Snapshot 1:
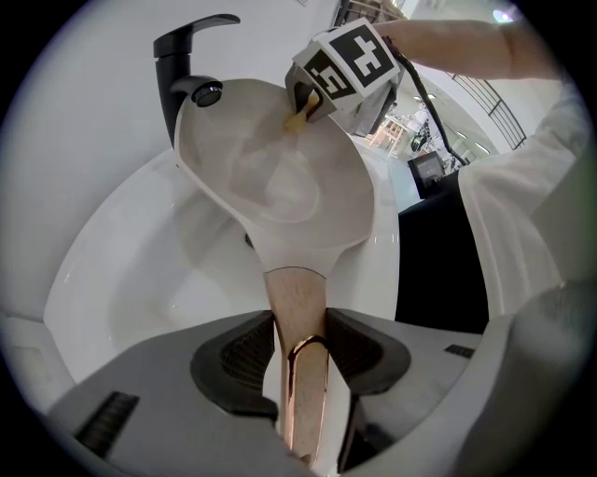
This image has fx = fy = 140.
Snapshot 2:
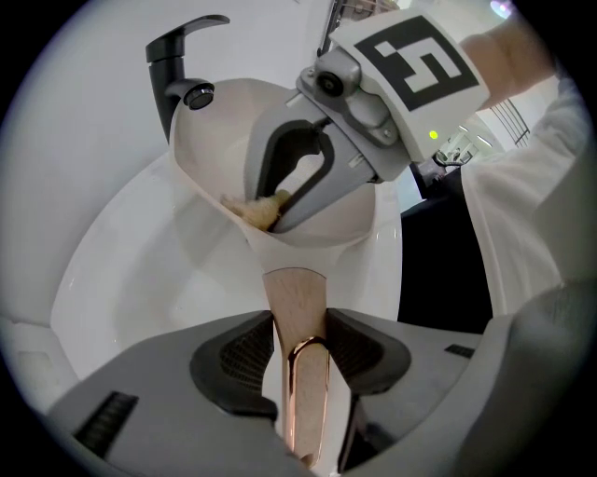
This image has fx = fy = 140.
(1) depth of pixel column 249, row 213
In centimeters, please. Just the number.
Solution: 9.9
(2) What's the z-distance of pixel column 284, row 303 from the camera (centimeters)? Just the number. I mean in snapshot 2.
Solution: 8.7
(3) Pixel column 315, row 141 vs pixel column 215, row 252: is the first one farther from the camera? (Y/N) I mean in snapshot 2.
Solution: N
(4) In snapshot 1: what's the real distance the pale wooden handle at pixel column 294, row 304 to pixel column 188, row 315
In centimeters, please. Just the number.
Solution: 15.2
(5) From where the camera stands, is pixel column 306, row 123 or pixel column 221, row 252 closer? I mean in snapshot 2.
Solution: pixel column 306, row 123
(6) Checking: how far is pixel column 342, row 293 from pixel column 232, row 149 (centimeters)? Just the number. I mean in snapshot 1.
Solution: 26.4
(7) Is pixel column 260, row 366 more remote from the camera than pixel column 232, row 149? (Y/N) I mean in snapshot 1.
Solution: N
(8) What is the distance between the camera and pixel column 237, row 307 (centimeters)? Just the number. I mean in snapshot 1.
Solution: 15.3
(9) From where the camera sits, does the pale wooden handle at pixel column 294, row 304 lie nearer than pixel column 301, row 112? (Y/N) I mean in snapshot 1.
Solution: Y
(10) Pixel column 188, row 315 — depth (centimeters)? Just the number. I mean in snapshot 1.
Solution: 13.5
